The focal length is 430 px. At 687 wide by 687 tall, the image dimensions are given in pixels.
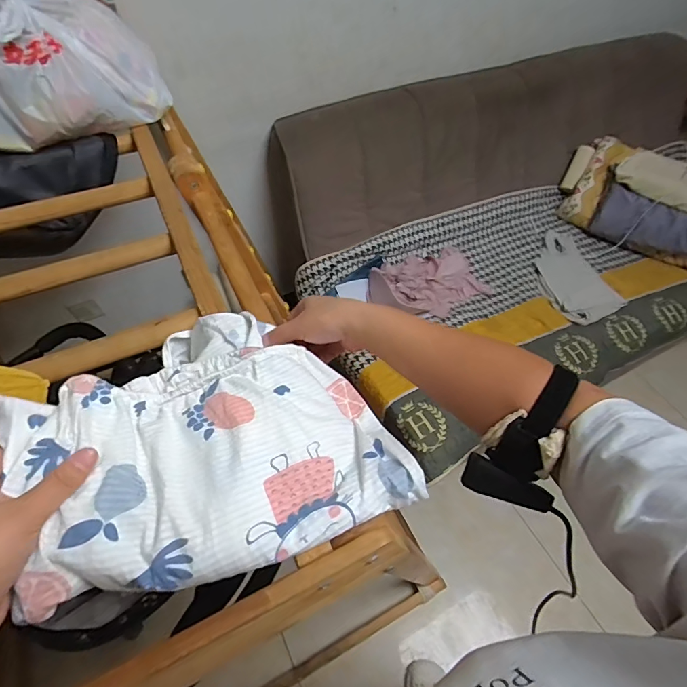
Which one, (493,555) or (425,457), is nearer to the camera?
(425,457)

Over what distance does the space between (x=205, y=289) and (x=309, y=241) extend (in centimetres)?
93.9

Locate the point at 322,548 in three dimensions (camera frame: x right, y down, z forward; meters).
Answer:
(-0.015, 0.151, 0.322)

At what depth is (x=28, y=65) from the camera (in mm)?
580

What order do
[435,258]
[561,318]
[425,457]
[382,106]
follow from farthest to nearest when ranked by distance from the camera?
[435,258] → [561,318] → [382,106] → [425,457]

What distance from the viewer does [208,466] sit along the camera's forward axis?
0.33 metres

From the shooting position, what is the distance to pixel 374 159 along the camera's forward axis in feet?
4.55

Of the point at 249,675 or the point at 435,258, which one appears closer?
the point at 249,675

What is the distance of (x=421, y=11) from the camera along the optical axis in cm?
126.9

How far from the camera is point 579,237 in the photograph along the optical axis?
5.789ft

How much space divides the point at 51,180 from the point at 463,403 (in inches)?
28.29

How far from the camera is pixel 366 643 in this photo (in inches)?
48.51

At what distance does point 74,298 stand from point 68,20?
3.350 feet

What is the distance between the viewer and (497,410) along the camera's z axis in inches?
13.72

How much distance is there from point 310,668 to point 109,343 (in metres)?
1.11

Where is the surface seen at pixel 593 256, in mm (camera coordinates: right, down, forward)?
(1026, -358, 1729)

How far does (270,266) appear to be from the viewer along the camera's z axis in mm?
1654

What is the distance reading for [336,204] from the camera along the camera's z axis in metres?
1.37

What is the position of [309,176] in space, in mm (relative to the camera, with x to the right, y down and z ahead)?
(-102, -506, 1284)

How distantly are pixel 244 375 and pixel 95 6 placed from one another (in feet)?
2.23

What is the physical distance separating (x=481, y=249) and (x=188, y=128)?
1.17 m

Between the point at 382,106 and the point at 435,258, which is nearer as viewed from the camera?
the point at 382,106

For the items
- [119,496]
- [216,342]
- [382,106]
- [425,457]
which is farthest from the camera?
[382,106]
